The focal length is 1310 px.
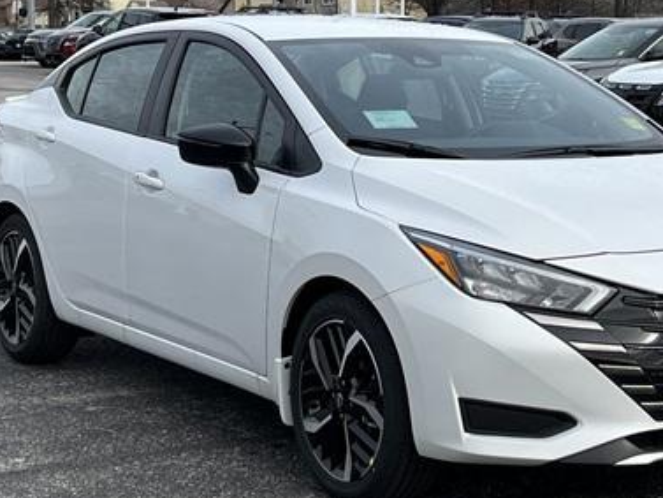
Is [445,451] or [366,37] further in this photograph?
[366,37]

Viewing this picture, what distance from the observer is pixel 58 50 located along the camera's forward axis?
42310 millimetres

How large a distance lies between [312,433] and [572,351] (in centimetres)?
109

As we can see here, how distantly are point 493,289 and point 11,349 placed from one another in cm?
329

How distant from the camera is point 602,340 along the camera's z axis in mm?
3693

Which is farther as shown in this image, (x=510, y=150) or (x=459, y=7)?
(x=459, y=7)

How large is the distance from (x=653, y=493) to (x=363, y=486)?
1.00 meters

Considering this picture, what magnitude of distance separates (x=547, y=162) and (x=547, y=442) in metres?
1.15

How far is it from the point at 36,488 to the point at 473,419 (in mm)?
1670

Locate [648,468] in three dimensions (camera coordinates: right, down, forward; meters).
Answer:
(1.12, 0.78, 4.61)

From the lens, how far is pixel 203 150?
466 centimetres

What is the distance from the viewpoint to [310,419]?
443cm

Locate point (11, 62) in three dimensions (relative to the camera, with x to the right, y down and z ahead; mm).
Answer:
(-13418, -7843, 55481)

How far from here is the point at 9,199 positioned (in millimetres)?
6354

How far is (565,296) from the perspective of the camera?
12.3 feet

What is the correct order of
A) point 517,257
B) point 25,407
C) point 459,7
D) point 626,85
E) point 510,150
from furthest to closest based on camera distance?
1. point 459,7
2. point 626,85
3. point 25,407
4. point 510,150
5. point 517,257

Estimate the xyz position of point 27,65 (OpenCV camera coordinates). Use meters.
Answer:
(-11.53, -6.95, 50.11)

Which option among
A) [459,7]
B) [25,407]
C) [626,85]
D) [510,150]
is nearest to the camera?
[510,150]

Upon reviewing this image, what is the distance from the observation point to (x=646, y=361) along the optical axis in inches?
145

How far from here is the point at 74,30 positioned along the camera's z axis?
1691 inches

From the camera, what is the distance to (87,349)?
21.9 feet

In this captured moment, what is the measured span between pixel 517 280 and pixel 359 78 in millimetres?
1471

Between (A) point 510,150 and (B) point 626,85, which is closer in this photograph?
(A) point 510,150
